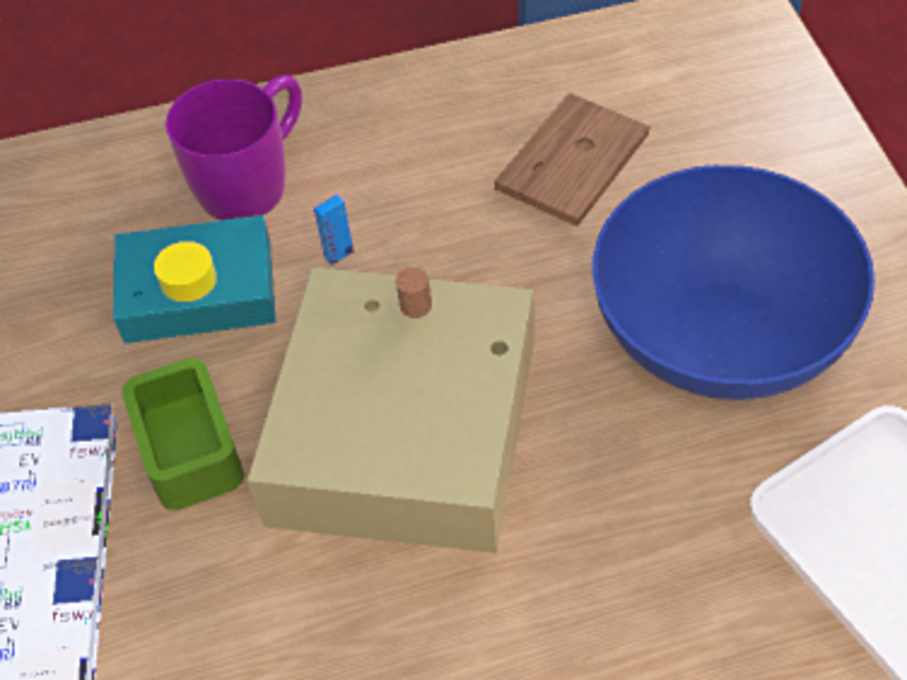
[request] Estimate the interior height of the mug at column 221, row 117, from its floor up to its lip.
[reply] 6.9 centimetres
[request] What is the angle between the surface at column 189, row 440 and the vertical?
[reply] 90 deg
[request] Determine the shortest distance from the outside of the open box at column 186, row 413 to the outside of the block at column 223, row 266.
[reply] 4.6 centimetres
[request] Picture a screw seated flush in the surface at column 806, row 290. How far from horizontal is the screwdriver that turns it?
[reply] 51 deg
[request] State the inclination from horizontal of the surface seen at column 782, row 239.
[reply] 50 deg
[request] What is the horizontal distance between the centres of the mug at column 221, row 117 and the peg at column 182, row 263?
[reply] 10.6 centimetres
